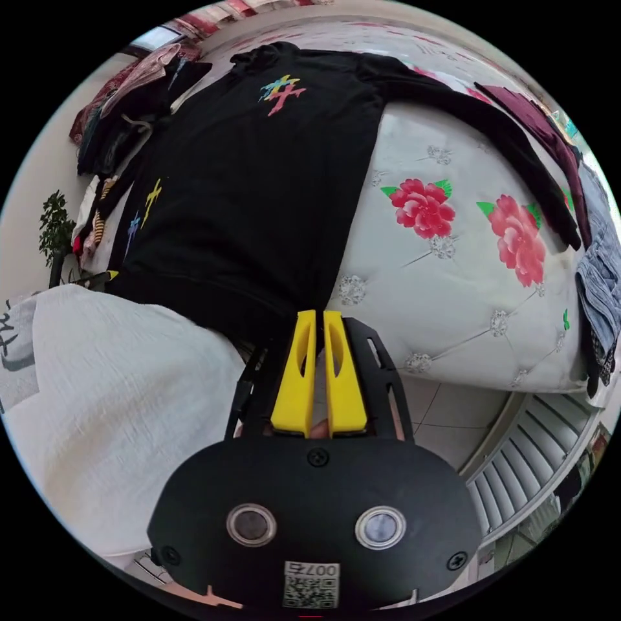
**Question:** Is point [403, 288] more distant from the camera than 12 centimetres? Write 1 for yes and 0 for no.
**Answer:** 1

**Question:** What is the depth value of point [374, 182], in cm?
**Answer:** 17.5 centimetres

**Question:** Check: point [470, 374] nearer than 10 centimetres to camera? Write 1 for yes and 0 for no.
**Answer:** 0

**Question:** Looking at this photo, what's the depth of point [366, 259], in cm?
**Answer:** 18.4 centimetres

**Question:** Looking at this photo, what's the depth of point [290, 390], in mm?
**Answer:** 70 millimetres

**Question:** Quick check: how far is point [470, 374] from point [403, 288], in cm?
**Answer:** 14.5 centimetres

